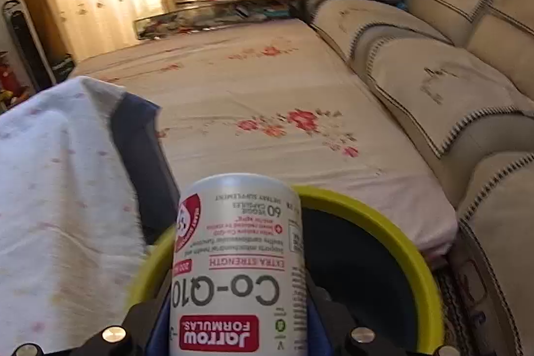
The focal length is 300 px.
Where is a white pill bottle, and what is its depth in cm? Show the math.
Pixel: (240, 274)
Edge pixels: (170, 306), (305, 306)
Size in the image = 305 − 170 = 135 px
Actual size ≈ 4.3 cm
Depth = focal length × actual size ÷ size in the image = 300 × 4.3 ÷ 135 = 9.6 cm
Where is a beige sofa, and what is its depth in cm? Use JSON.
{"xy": [484, 127], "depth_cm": 59.0}
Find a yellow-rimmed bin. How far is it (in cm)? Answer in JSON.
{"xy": [401, 254], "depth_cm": 20.4}
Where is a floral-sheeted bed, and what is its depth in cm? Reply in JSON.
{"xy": [265, 103], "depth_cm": 118.9}
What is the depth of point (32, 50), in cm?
166.7
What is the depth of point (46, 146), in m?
0.273
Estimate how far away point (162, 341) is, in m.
0.085
